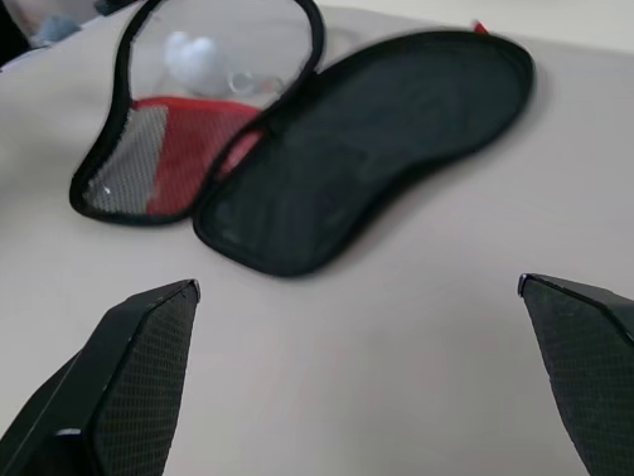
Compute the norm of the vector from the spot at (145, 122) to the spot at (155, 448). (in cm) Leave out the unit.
37.7
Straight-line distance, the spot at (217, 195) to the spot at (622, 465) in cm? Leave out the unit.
29.4
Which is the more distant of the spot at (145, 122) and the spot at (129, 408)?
spot at (145, 122)
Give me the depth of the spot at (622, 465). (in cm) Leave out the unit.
7.1
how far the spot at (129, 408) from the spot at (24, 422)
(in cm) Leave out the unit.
1.2
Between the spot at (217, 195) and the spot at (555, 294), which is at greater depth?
spot at (217, 195)
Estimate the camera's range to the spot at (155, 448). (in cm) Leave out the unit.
7.6
